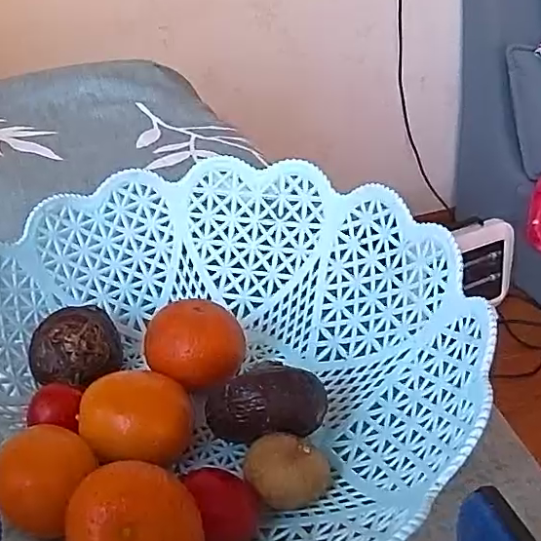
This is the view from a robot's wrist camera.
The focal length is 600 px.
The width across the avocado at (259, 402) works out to 2 centimeters.
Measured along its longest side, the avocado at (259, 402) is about 4 centimeters.
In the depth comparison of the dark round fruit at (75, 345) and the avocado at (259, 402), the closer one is the avocado.
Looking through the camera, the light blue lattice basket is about 25 centimeters away.
